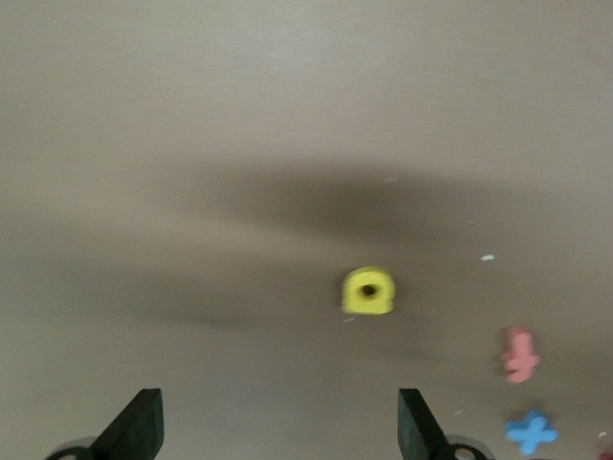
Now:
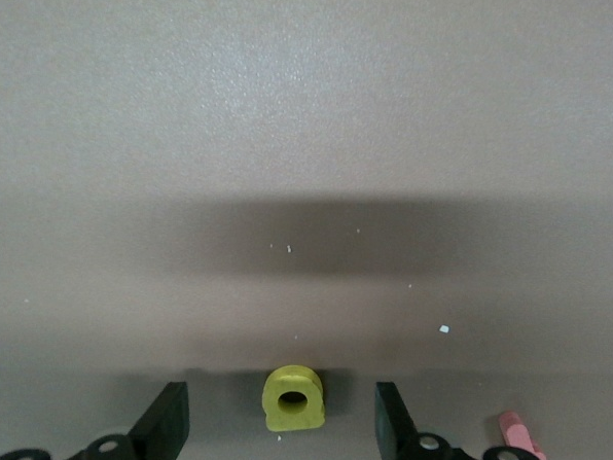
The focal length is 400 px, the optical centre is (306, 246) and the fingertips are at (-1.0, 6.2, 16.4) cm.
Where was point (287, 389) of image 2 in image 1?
[367, 282]
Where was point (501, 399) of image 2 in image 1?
[515, 315]
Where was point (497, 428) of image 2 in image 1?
[506, 336]
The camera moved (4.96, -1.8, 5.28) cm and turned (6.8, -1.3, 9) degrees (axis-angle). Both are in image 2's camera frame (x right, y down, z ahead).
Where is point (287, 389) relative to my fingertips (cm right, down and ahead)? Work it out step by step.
Same point in image 1: (367, 282)
Lens distortion: small
Corrected for the turn = (367, 282) rotated by (-6.8, 1.3, -9) degrees = (386, 320)
Parallax in x = 386 - 287 = 99 px
Pixels from centre = 386 - 306 = 80 px
Depth = (focal length * move right - pixels from centre * move ahead) / parallax = (400 * 4.96 - 80 * 5.28) / 99 = (1984 - 422.4) / 99 = 1561.6 / 99 = 15.8 cm
Right of the camera = (x - centre x) * depth / focal length = (287 - 306) * 15.8 / 400 = -0.8 cm
Down from the camera = (y - centre y) * depth / focal length = (389 - 246) * 15.8 / 400 = 5.6 cm
Offset = (right, down, depth) - fingertips = (-0.8, 5.6, 15.8) - (-1.0, 6.2, 16.4) = (0.2, -0.6, -0.6) cm
Between the fingers? yes
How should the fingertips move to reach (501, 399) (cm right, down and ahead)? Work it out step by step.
Same point in image 1: (515, 315)
Lens distortion: small
Corrected for the turn = (515, 315) rotated by (-6.8, 1.3, -9) degrees = (544, 330)
Parallax in y = 330 - 399 = -69 px
Pixels from centre = 330 - 246 = 84 px
Depth = (focal length * move down - pixels from centre * move ahead) / parallax = (400 * (-1.8) - 84 * 5.28) / (-69) = (-720 - 443.52) / (-69) = -1163.52 / (-69) = 16.9 cm
Right of the camera = (x - centre x) * depth / focal length = (501 - 306) * 16.9 / 400 = 8.2 cm
Down from the camera = (y - centre y) * depth / focal length = (399 - 246) * 16.9 / 400 = 6.5 cm
Offset = (right, down, depth) - fingertips = (8.2, 6.5, 16.9) - (-1.0, 6.2, 16.4) = (9.2, 0.3, 0.5) cm
Between the fingers? no
